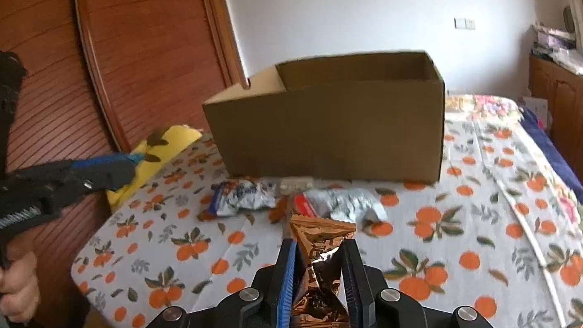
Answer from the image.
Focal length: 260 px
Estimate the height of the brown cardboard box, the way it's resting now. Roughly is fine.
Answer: about 5 in
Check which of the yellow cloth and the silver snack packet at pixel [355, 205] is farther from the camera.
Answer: the yellow cloth
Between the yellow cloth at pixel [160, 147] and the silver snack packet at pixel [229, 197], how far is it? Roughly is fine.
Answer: about 21 in
